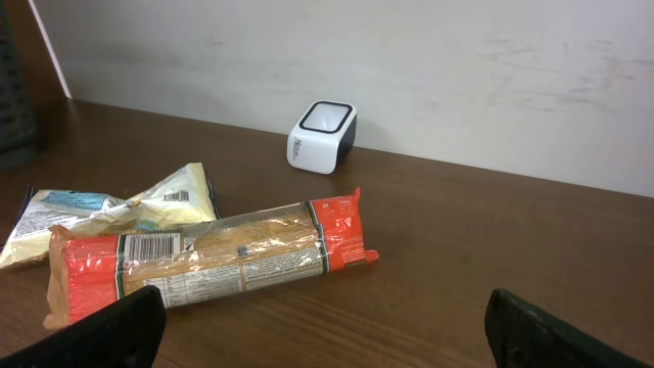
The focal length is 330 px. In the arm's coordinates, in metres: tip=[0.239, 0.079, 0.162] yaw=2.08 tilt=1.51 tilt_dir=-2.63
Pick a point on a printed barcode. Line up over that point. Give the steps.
Printed barcode: at (148, 246)
Where the gripper would land: below the image
Gap right in the image ~ -0.150 m
Gap up in the image ~ 0.157 m
Image right, in the arm's axes = (cos(yaw), sin(yaw)) = (cos(2.08), sin(2.08)) = (-0.487, 0.873)
Image up, in the arm's axes = (-sin(yaw), cos(yaw)) = (-0.873, -0.487)
Move = gap right * image right + gap up * image up = -0.150 * (-0.487, 0.873) + 0.157 * (-0.873, -0.487) = (-0.064, -0.207) m
New position = tip + move = (0.239, 0.079) + (-0.064, -0.207) = (0.175, -0.128) m
Length of the move = sqrt((-0.064)**2 + (-0.207)**2) = 0.217 m
Lined up before the move (within 0.02 m)? 0.217 >= 0.02, so no
